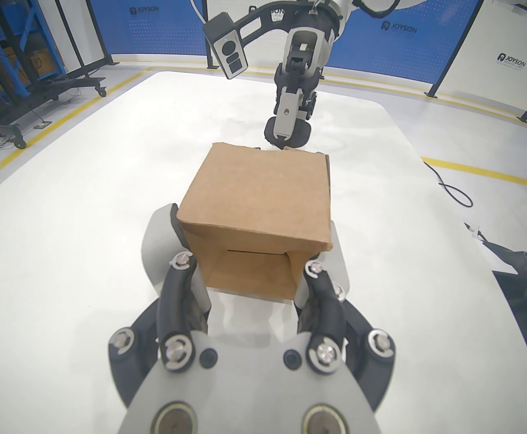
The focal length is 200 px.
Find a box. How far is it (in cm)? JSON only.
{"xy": [255, 216], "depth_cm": 10.7}
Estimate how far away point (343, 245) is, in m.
0.201
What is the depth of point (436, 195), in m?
0.269
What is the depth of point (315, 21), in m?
0.204
